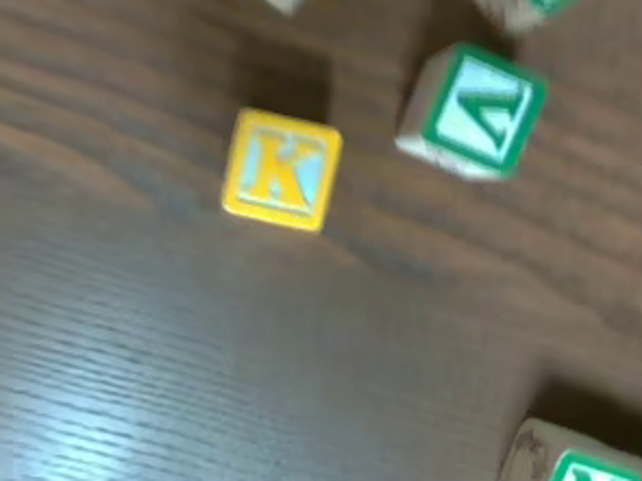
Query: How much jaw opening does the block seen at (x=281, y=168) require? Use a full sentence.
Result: In reality, the block seen at (x=281, y=168) is 3.1 centimetres wide.
